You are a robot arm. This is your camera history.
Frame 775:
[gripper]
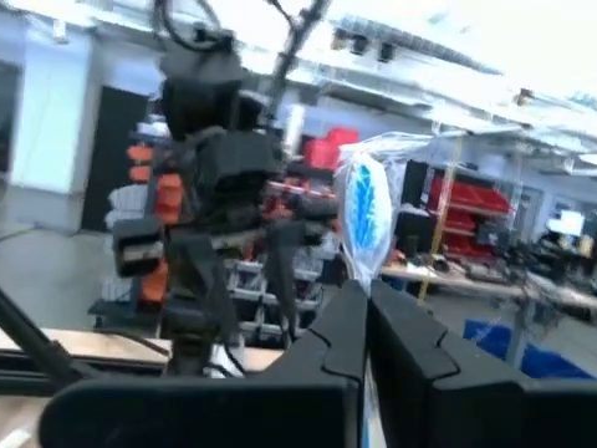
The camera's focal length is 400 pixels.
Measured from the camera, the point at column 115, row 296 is 2.61m away.
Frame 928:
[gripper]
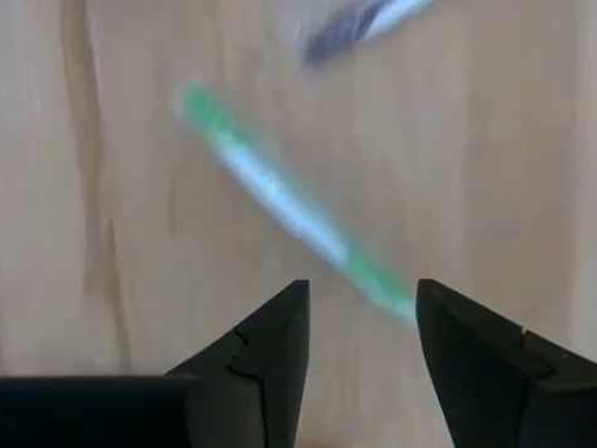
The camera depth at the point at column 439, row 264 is 0.16m.
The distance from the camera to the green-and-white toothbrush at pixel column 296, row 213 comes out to 0.15m.
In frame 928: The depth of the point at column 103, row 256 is 0.16m.
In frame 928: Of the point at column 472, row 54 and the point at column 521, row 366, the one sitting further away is the point at column 472, row 54.
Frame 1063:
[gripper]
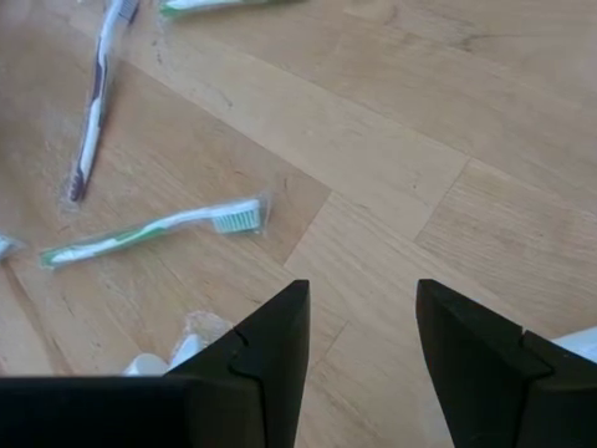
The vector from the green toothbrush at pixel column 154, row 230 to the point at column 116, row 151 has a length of 0.10m.
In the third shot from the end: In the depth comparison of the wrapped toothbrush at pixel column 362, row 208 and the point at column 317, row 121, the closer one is the wrapped toothbrush at pixel column 362, row 208.
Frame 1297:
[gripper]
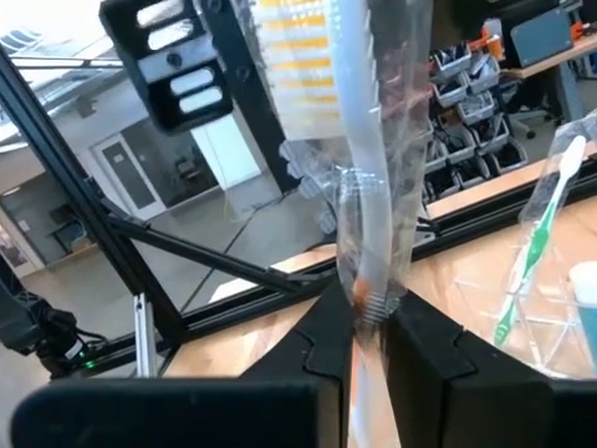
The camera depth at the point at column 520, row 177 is 0.62m.
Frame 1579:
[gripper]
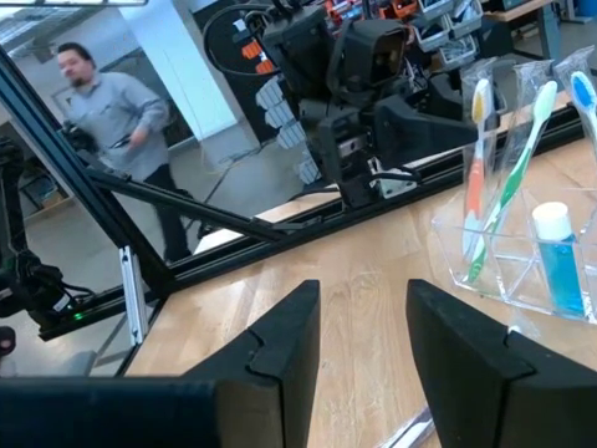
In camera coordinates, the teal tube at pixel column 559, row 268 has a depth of 0.28m.
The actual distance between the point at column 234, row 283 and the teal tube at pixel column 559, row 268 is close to 0.45m.
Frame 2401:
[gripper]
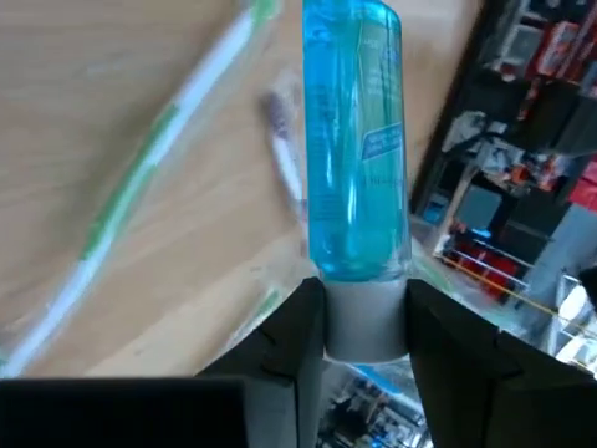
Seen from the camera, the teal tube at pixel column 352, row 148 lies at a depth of 0.10m.
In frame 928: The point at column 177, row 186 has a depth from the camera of 0.15m.
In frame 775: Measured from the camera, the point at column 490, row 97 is 4.52m away.
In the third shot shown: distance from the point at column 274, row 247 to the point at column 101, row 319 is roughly 0.13m
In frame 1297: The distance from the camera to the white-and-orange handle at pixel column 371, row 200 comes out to 0.08m.
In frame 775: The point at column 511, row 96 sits 4.46m from the camera.
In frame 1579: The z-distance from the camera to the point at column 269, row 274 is 0.59m.
